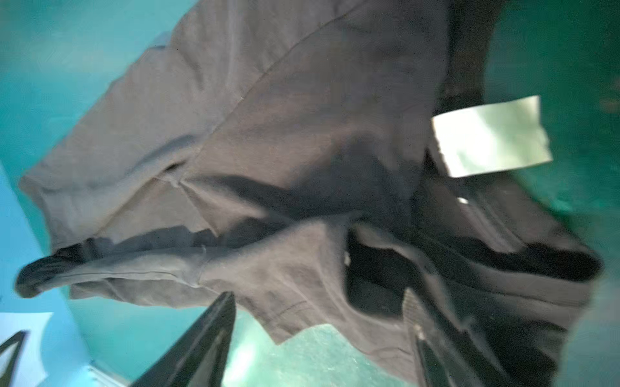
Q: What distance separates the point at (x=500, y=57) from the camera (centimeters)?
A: 10.4 centimeters
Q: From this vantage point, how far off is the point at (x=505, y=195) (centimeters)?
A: 11.7 centimeters
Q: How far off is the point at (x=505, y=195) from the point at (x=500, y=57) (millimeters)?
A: 66 millimeters
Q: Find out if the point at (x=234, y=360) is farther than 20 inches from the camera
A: No
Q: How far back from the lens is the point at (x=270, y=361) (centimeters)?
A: 24.0 centimeters
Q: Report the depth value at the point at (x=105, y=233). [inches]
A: 12.3 inches
